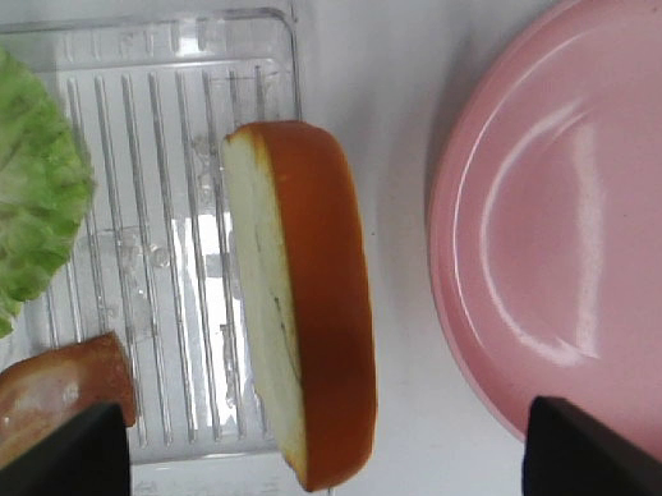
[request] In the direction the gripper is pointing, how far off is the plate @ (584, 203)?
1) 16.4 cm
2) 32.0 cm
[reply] 1) 16.4 cm
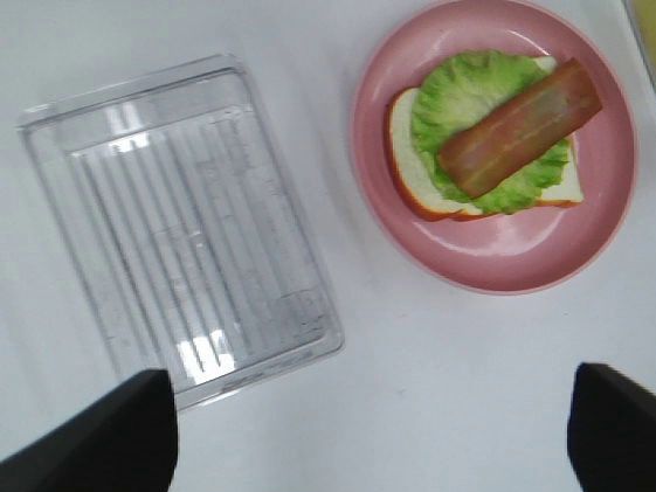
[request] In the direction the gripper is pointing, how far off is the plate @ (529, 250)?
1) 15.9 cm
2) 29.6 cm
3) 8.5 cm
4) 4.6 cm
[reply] 2) 29.6 cm
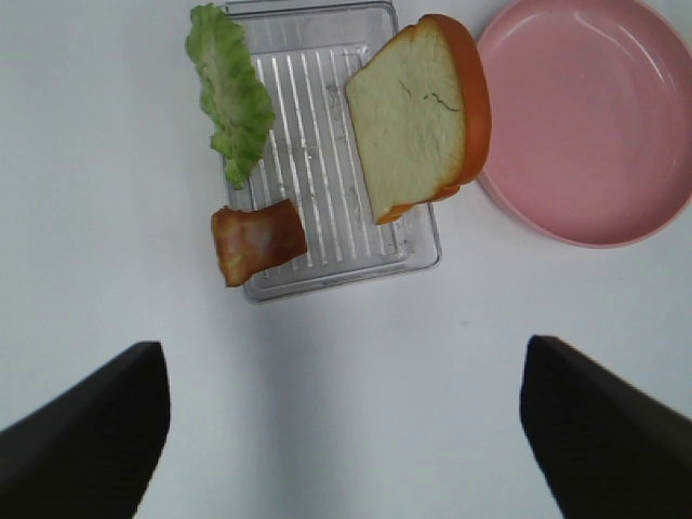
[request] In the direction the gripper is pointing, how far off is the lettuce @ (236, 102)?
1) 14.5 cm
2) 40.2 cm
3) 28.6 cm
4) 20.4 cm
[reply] 3) 28.6 cm
